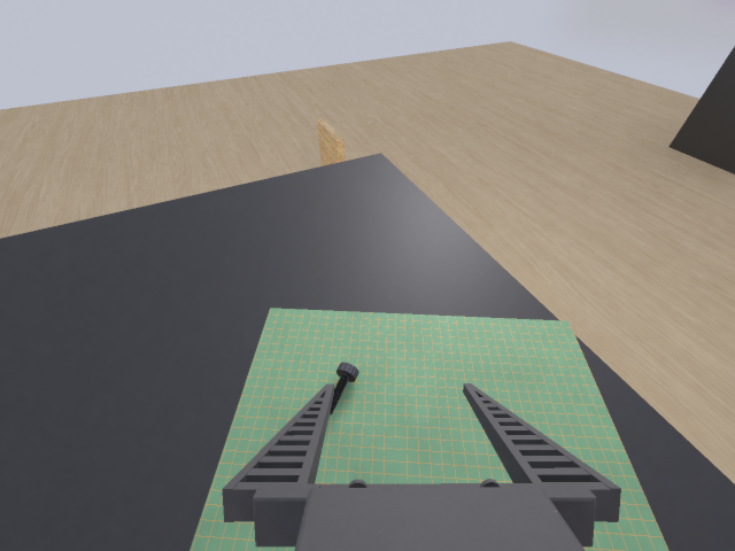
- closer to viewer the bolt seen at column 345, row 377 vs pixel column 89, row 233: bolt seen at column 345, row 377
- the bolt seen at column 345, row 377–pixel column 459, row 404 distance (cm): 10.1
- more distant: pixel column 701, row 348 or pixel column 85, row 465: pixel column 701, row 348
